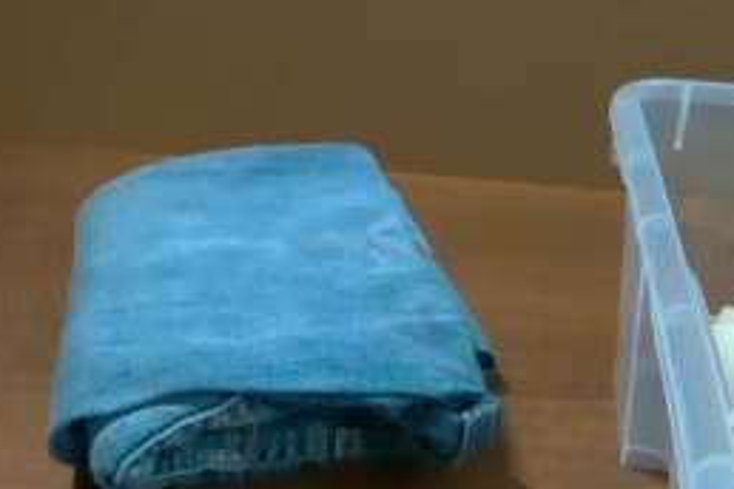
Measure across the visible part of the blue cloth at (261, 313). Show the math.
True size ≈ 16.3 cm
Edges: (63, 335), (453, 292)
Size in the image = √((453 - 63)² + (335 - 292)²) = 392 px
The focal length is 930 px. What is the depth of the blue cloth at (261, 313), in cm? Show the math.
Distance = focal length · true size / size in the image = 930 · 16.3 / 392 = 38.7 cm
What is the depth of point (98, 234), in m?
0.444
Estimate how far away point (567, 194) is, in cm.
60.5
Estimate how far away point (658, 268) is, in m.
0.242
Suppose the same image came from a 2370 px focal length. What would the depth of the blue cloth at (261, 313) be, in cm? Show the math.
Distance = focal length · true size / size in the image = 2370 · 16.3 / 392 = 98.5 cm
